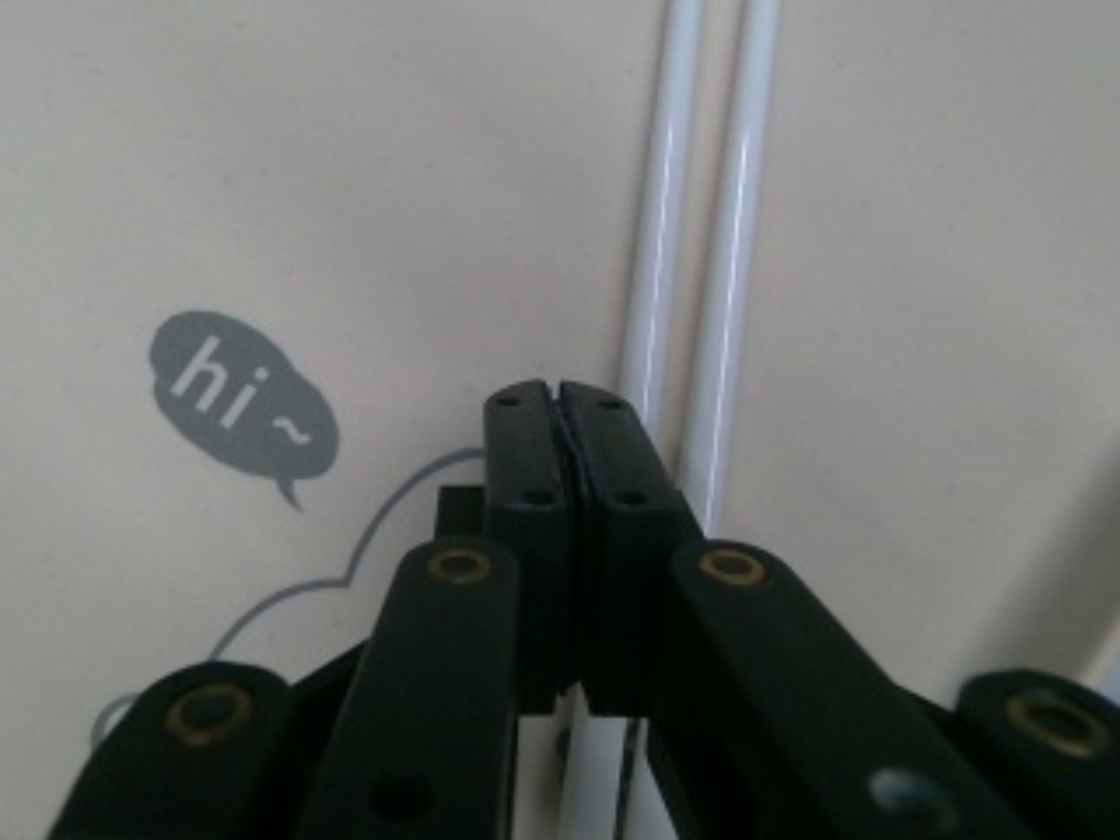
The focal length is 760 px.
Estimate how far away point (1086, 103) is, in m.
0.128
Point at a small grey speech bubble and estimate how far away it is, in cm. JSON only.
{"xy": [236, 397], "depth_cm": 11.2}
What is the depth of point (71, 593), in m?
0.106
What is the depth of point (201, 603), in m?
0.106
